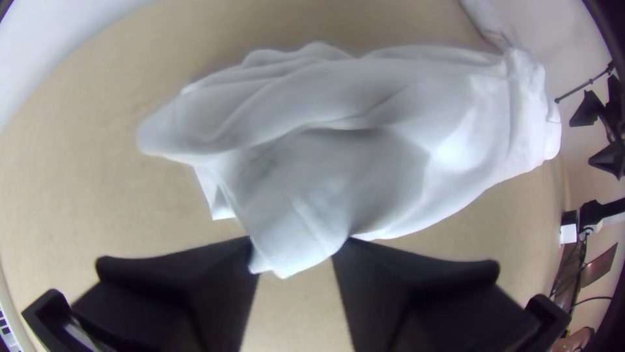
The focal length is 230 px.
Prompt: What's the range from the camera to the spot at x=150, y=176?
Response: The camera is 122mm from the spot at x=150, y=176.

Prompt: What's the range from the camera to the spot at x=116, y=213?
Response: The camera is 113mm from the spot at x=116, y=213.

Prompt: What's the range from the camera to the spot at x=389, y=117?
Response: The camera is 136mm from the spot at x=389, y=117.

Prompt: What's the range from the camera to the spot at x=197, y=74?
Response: The camera is 141mm from the spot at x=197, y=74.

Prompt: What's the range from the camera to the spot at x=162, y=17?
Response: The camera is 146mm from the spot at x=162, y=17.

